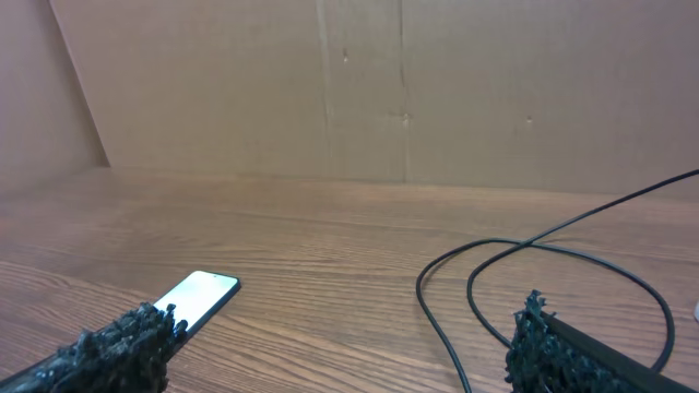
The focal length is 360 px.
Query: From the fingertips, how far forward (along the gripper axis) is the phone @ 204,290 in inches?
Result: 10.2 in
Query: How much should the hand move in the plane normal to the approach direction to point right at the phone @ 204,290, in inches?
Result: Left by 6.6 in, then down by 8.0 in
